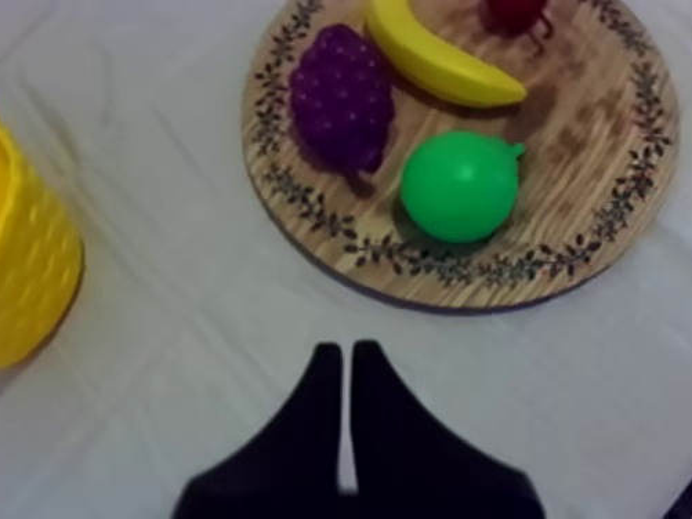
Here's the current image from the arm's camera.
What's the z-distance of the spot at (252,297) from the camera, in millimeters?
361 mm.
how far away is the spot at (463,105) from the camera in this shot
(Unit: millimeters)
366 mm.
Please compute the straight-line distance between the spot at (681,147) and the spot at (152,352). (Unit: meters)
0.416 m.
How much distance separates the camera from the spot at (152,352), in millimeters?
361 mm.
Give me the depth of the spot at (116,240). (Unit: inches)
15.5 in.
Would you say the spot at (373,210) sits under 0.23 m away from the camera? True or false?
False.
